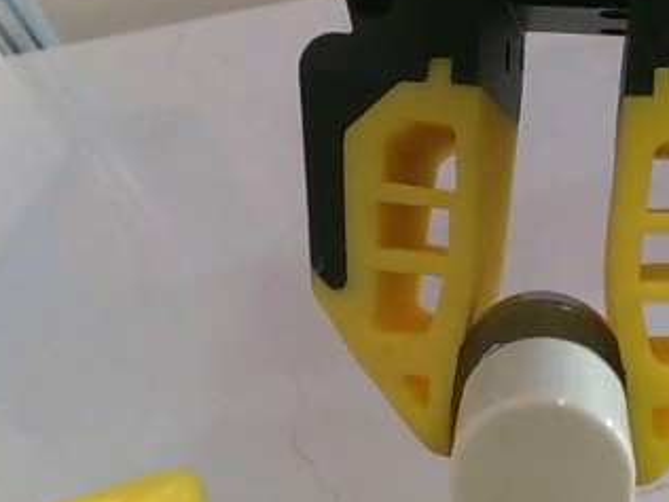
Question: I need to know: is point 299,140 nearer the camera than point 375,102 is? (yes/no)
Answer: no

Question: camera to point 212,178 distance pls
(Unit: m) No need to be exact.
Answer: 0.53

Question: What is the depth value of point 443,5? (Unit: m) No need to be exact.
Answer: 0.11

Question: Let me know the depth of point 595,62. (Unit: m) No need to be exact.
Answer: 0.47

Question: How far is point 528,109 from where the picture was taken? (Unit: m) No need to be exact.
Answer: 0.46

